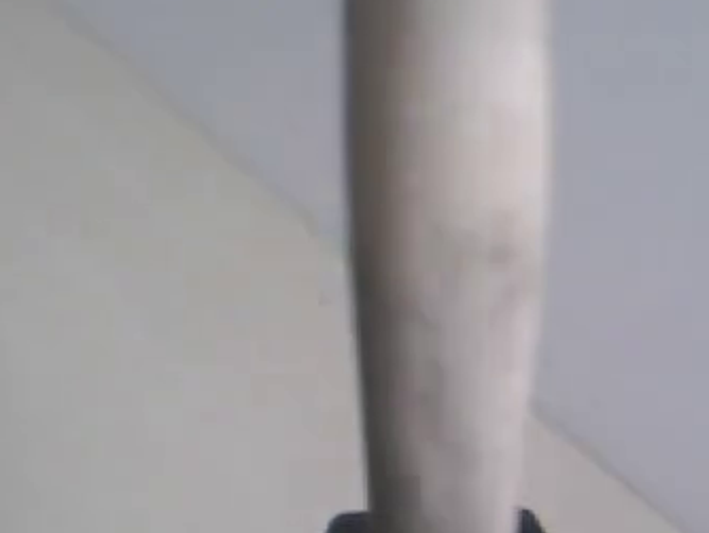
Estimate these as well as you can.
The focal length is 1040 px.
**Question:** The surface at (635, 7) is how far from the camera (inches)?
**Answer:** around 15.9 inches

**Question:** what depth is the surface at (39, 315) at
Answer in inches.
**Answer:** around 17.9 inches

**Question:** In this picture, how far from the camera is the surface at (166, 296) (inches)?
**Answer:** around 19.2 inches

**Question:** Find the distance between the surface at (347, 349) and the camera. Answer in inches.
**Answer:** around 19.9 inches

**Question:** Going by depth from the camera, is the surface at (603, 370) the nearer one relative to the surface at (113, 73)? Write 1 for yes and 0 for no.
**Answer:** 1

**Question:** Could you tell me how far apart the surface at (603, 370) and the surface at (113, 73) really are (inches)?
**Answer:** around 12.1 inches

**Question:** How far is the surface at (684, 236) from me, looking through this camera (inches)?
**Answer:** around 17.0 inches

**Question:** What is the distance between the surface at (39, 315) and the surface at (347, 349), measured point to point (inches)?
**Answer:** around 5.5 inches

